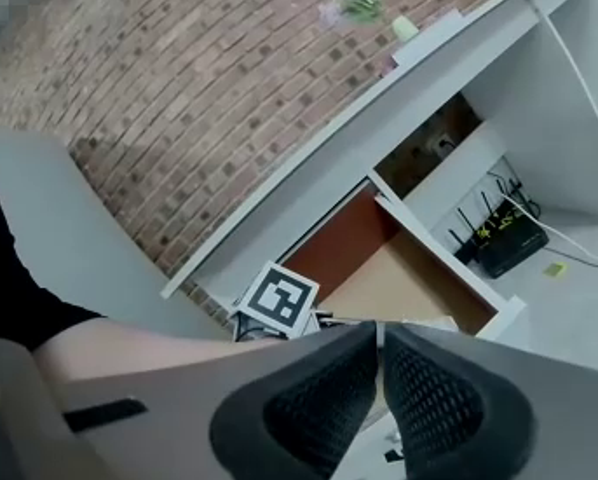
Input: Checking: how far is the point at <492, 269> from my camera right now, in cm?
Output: ~76.7 centimetres
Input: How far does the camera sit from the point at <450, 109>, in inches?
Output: ~32.9 inches
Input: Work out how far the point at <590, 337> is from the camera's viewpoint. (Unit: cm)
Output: ~38.4 centimetres
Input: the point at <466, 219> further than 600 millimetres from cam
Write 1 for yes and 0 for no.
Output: 1
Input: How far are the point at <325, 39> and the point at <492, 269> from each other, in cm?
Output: ~106.5 centimetres
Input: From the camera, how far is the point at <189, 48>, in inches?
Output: ~33.6 inches
